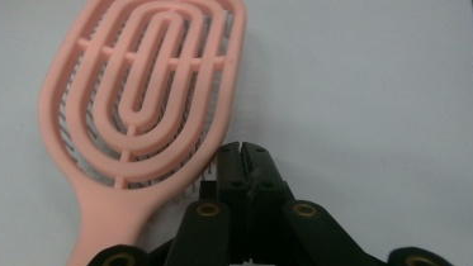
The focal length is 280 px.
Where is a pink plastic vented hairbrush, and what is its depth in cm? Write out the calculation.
Pixel: (137, 96)
Edge pixels: (50, 152), (213, 152)
Size in the image = 213 - 50 = 163 px
Real size ~ 5.4 cm
Depth = focal length * real size / size in the image = 280 * 5.4 / 163 = 9.3 cm
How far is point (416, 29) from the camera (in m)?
0.177
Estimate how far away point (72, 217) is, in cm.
11.7
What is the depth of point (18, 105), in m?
0.137
